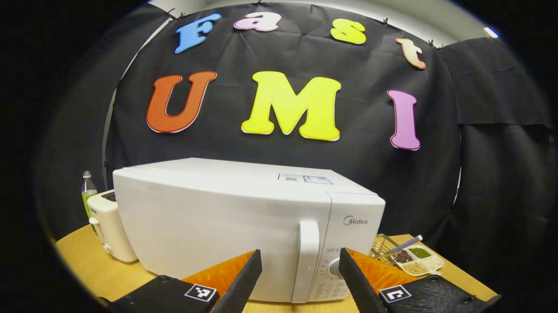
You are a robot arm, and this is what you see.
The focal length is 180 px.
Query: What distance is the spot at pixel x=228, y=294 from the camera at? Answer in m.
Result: approximately 0.066 m
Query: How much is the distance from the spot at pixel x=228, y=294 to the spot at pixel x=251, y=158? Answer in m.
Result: approximately 0.506 m
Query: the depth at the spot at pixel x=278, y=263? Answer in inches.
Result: approximately 6.9 in
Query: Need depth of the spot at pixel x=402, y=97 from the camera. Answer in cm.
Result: approximately 55.8 cm
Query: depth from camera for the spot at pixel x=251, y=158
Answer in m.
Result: approximately 0.563 m
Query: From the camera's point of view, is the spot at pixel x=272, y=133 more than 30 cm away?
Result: yes
